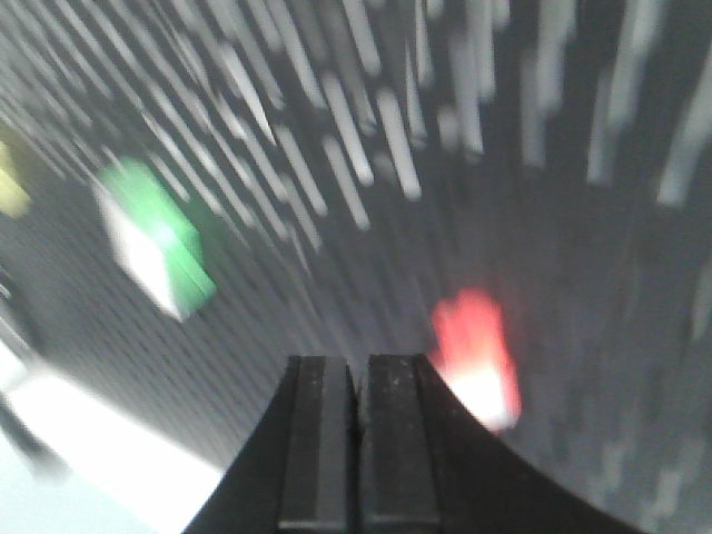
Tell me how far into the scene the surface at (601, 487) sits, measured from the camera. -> ~19.2 cm
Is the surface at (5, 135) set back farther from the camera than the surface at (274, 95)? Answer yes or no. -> yes
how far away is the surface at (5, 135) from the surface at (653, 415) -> ~31.8 cm
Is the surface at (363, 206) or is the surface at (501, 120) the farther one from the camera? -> the surface at (363, 206)
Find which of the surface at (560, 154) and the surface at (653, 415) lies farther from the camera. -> the surface at (653, 415)
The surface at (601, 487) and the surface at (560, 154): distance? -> ~12.1 cm
